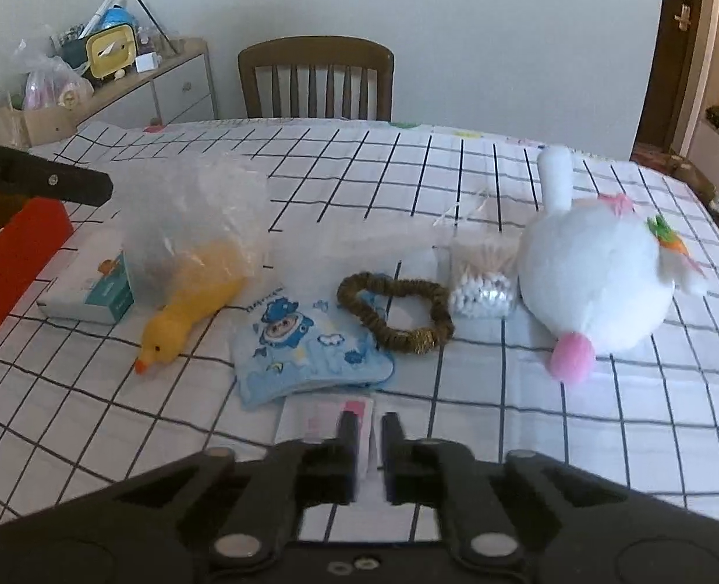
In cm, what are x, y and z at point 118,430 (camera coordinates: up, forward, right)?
(-8.0, 22.0, -14.4)

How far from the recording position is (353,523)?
18.3cm

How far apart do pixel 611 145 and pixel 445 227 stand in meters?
1.099

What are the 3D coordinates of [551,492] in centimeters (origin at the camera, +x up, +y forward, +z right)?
(-3.6, 6.6, 3.5)

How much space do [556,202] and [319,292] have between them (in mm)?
164

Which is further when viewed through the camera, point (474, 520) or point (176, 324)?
point (176, 324)

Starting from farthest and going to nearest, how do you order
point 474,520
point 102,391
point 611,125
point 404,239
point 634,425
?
1. point 611,125
2. point 404,239
3. point 102,391
4. point 634,425
5. point 474,520

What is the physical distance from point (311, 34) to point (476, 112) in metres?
0.520

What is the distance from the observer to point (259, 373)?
9.57 inches

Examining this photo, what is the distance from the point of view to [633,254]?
20.7 cm

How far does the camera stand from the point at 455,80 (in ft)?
3.584

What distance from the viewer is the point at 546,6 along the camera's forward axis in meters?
0.891

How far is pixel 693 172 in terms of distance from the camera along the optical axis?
2078 millimetres

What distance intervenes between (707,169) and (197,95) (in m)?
2.846

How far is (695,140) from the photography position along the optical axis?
83.78 inches

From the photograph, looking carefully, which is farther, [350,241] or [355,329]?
[350,241]

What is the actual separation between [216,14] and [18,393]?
1206 millimetres

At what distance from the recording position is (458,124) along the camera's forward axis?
3.867 ft

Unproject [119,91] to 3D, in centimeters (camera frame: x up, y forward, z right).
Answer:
(46.3, 79.7, -54.2)

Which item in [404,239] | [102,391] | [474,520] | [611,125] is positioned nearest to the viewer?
[474,520]

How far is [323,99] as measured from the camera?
3.749 ft

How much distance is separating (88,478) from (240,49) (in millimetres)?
1247

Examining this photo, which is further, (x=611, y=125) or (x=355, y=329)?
(x=611, y=125)
